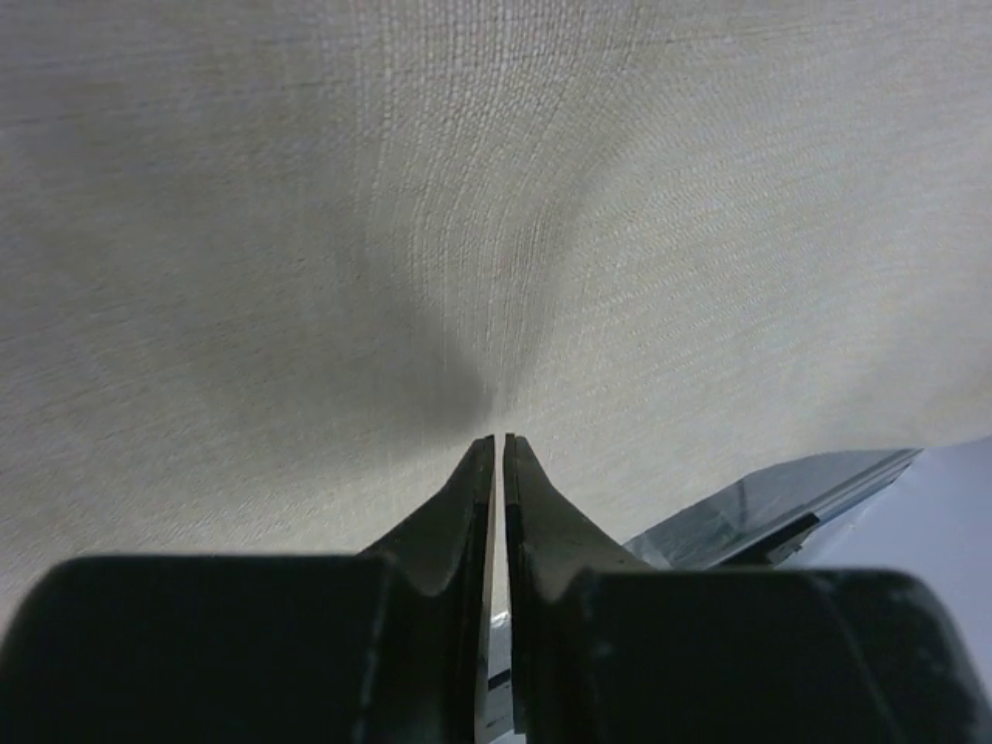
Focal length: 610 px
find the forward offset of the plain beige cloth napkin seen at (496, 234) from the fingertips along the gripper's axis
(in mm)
18 millimeters
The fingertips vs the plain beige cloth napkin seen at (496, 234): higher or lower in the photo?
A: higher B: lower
B
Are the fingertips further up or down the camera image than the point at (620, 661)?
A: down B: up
B
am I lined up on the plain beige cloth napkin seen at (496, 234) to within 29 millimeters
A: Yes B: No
B
